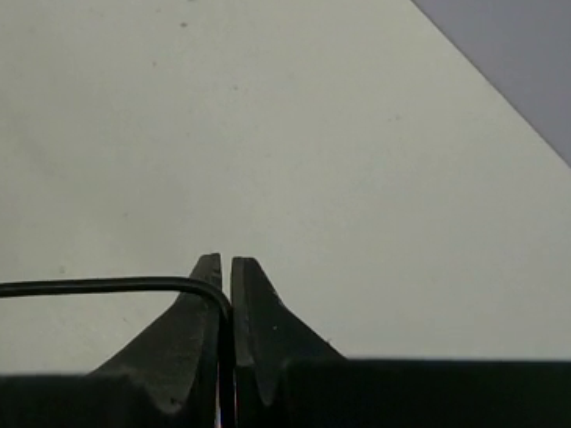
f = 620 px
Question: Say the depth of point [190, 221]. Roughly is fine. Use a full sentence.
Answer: The estimated depth of point [190, 221] from the camera is 49 cm.

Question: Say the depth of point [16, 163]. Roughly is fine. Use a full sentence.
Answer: The estimated depth of point [16, 163] from the camera is 44 cm.

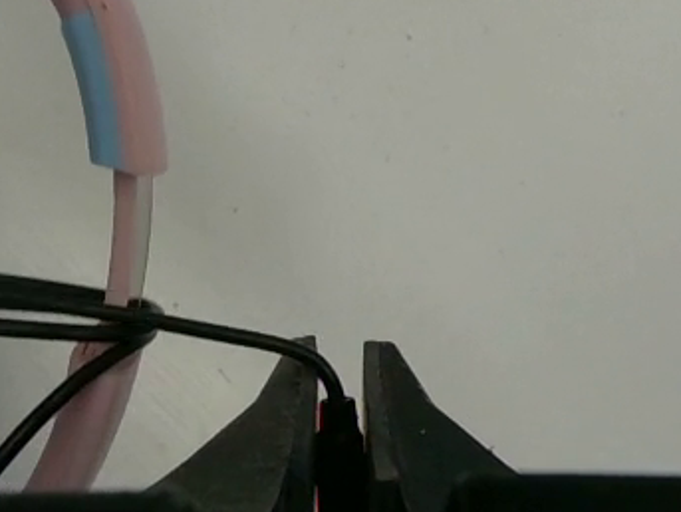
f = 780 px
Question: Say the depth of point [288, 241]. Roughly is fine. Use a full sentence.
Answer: The estimated depth of point [288, 241] from the camera is 40 cm.

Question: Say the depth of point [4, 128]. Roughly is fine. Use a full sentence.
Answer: The estimated depth of point [4, 128] from the camera is 35 cm.

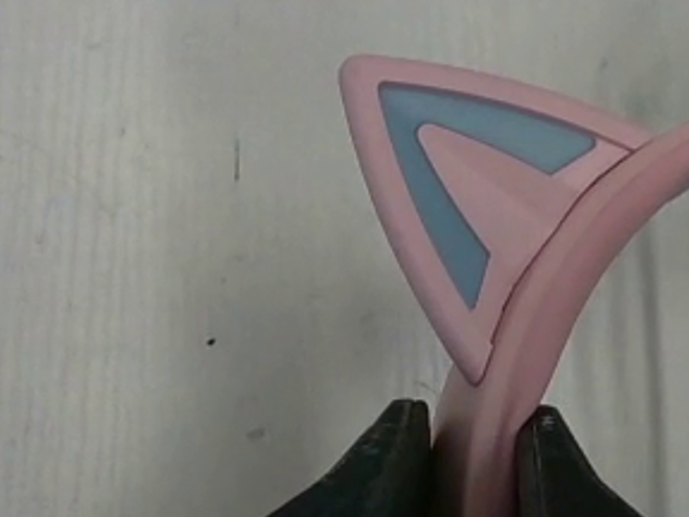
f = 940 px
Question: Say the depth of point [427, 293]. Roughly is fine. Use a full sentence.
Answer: The estimated depth of point [427, 293] from the camera is 14 cm.

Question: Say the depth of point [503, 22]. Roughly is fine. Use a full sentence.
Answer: The estimated depth of point [503, 22] from the camera is 24 cm.

